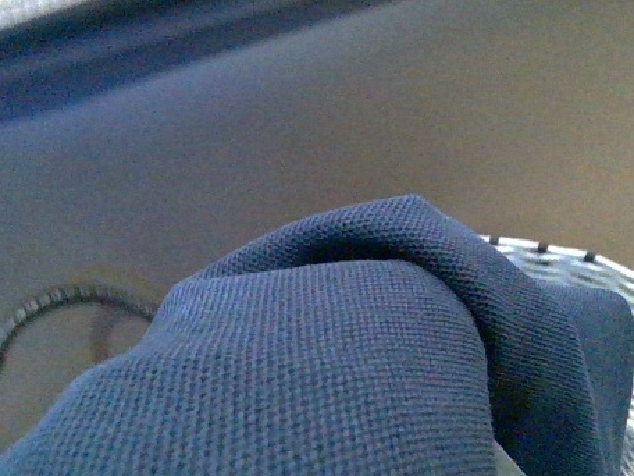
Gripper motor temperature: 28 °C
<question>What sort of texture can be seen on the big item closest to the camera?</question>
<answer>A fine woven or knitted texture</answer>
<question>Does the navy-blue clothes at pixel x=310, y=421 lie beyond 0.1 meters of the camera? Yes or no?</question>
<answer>no</answer>
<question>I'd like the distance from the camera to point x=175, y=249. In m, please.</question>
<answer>0.371 meters, roughly.</answer>
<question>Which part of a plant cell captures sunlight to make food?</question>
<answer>The chloroplast</answer>
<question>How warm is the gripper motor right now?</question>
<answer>The gripper motor is at 28 °C.</answer>
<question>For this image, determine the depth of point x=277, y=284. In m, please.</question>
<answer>Its depth is about 0.077 meters.</answer>
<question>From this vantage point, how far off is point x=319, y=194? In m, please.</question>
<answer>0.368 meters, roughly.</answer>
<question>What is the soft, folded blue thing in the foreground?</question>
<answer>A piece of fabric</answer>
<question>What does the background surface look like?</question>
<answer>A plain, smooth brownish-grey surface</answer>
